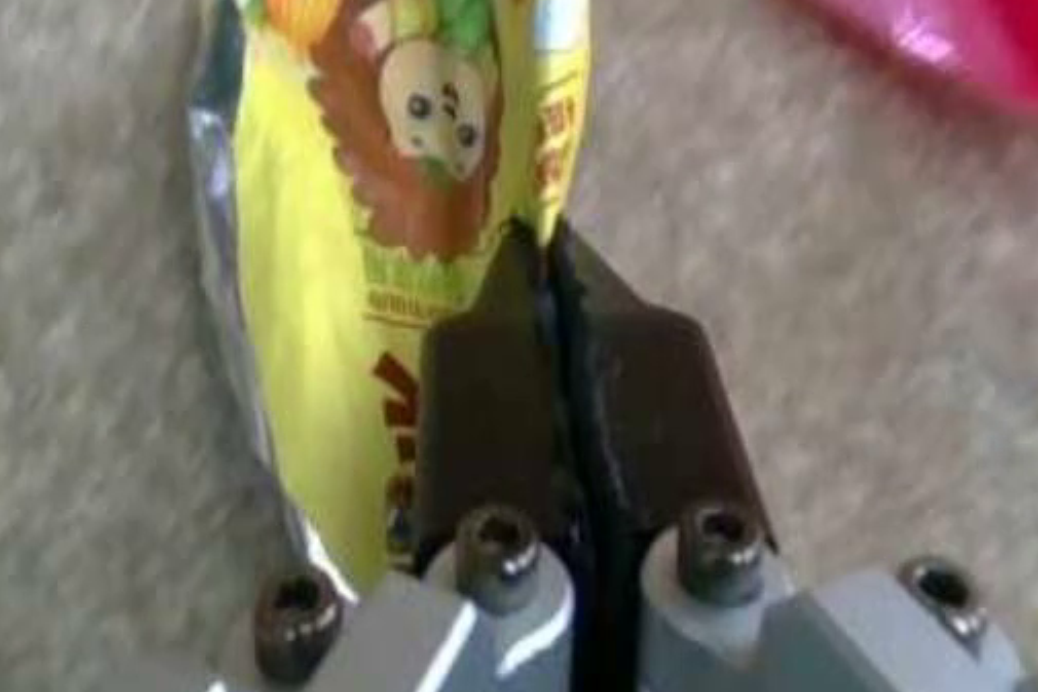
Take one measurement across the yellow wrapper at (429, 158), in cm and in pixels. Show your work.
Actual size ≈ 5.7 cm
Endpoints: (191, 123), (570, 179)
Size in pixels = √((570 - 191)² + (179 - 123)²) = 383 px
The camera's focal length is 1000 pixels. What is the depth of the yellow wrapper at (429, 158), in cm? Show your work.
Depth = focal length · actual size / size in pixels = 1000 · 5.7 / 383 = 14.9 cm
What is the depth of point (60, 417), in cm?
13.9
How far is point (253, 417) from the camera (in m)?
0.139
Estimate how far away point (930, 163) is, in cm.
18.2
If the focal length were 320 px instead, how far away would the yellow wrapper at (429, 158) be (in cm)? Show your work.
Depth = focal length · actual size / size in pixels = 320 · 5.7 / 383 = 4.8 cm
